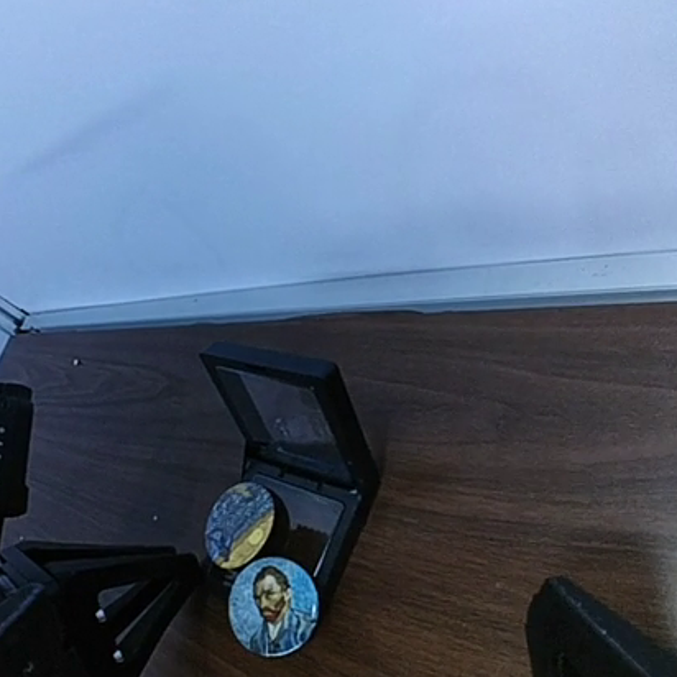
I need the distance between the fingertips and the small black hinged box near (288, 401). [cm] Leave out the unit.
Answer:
13
